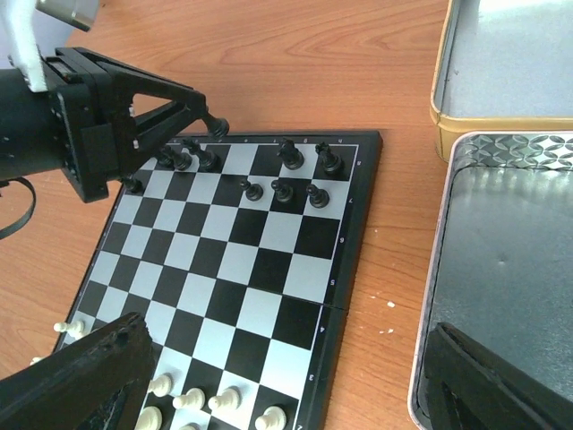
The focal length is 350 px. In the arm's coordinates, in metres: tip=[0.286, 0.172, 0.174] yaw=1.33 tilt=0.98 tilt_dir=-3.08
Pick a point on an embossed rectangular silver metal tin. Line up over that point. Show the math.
Embossed rectangular silver metal tin: at (500, 282)
Going straight down, the gripper lands at: (394, 355)
Error right in the picture ≈ 0.070 m
Error up in the picture ≈ 0.041 m
Picture right, in the arm's axes = (cos(yaw), sin(yaw)) = (cos(1.33), sin(1.33)) = (0.238, 0.971)
Picture up, in the arm's axes = (-sin(yaw), cos(yaw)) = (-0.971, 0.238)
Move = error right × picture right + error up × picture up = 0.070 × (0.238, 0.971) + 0.041 × (-0.971, 0.238) = (-0.023, 0.078) m
New position = tip + move = (0.286, 0.172) + (-0.023, 0.078) = (0.263, 0.250) m
Length of the move = √((-0.023)² + 0.078²) = 0.081 m
Lined up before moving (within 0.02 m)? 0.081 ≥ 0.02, so no
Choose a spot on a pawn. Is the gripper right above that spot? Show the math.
Pawn: at (275, 412)
Going straight down, the gripper lands at: (394, 355)
Error right in the picture ≈ -0.077 m
Error up in the picture ≈ -0.033 m
Picture right, in the arm's axes = (cos(yaw), sin(yaw)) = (cos(1.33), sin(1.33)) = (0.238, 0.971)
Picture up, in the arm's axes = (-sin(yaw), cos(yaw)) = (-0.971, 0.238)
Move = error right × picture right + error up × picture up = -0.077 × (0.238, 0.971) + (-0.033) × (-0.971, 0.238) = (0.014, -0.083) m
New position = tip + move = (0.286, 0.172) + (0.014, -0.083) = (0.300, 0.089) m
Length of the move = √(0.014² + (-0.083)²) = 0.084 m
Lined up (within 0.02 m)? 0.084 ≥ 0.02, so no
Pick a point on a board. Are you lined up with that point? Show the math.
Board: at (239, 282)
Going straight down, the gripper lands at: (394, 355)
Error right in the picture ≈ -0.112 m
Error up in the picture ≈ 0.057 m
Picture right, in the arm's axes = (cos(yaw), sin(yaw)) = (cos(1.33), sin(1.33)) = (0.238, 0.971)
Picture up, in the arm's axes = (-sin(yaw), cos(yaw)) = (-0.971, 0.238)
Move = error right × picture right + error up × picture up = -0.112 × (0.238, 0.971) + 0.057 × (-0.971, 0.238) = (-0.082, -0.095) m
New position = tip + move = (0.286, 0.172) + (-0.082, -0.095) = (0.204, 0.077) m
Length of the move = √((-0.082)² + (-0.095)²) = 0.125 m
Lined up (within 0.02 m)? 0.125 ≥ 0.02, so no
